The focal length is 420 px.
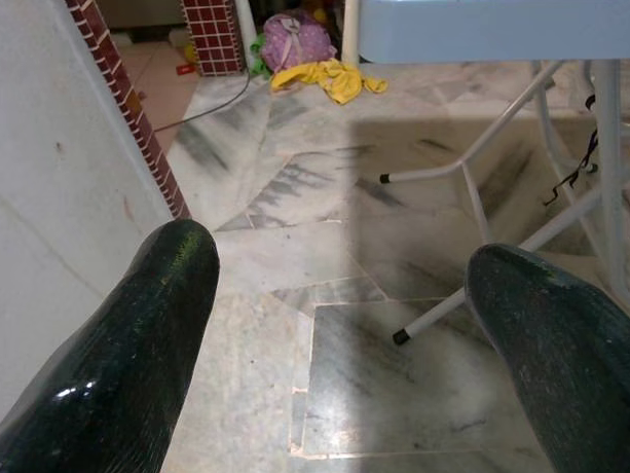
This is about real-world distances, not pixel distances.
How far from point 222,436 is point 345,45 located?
4.419ft

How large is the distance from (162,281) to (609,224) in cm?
77.5

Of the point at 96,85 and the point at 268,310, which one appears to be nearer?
the point at 96,85

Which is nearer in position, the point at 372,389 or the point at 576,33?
the point at 576,33

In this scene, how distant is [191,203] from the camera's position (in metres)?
1.170

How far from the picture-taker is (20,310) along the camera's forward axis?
53.1cm

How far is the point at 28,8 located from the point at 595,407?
724 mm

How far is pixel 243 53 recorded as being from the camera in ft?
5.115

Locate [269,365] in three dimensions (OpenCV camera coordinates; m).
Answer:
(-0.095, 0.269, 0.874)

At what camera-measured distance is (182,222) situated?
3.80 inches

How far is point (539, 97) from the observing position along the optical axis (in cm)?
89.7

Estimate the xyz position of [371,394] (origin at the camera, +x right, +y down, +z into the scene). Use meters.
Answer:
(0.112, 0.312, 0.825)

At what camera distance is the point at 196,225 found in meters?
0.097

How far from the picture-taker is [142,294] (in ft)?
0.228

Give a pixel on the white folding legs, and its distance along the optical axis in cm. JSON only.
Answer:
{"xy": [478, 210], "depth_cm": 99.3}

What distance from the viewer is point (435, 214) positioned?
108.9 cm

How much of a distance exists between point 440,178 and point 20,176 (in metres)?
0.970

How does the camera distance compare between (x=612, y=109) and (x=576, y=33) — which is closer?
(x=576, y=33)
